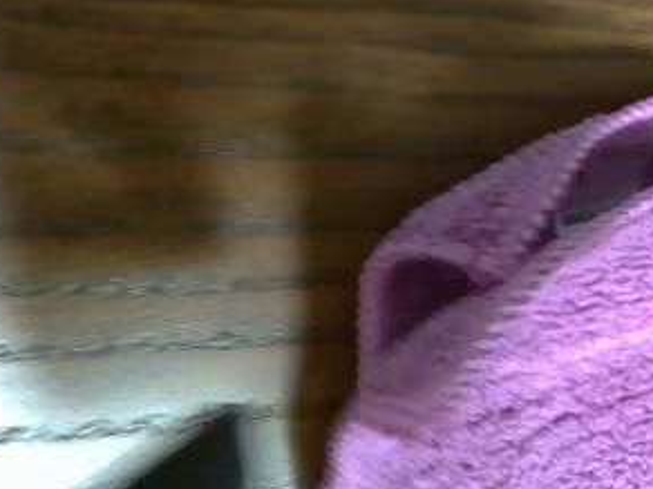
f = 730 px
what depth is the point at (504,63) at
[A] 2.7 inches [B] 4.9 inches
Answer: [B] 4.9 inches
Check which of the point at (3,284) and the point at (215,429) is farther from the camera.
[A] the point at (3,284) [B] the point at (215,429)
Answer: [A] the point at (3,284)
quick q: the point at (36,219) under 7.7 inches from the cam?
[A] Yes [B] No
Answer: [A] Yes
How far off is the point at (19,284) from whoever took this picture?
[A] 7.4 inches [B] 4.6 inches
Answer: [B] 4.6 inches
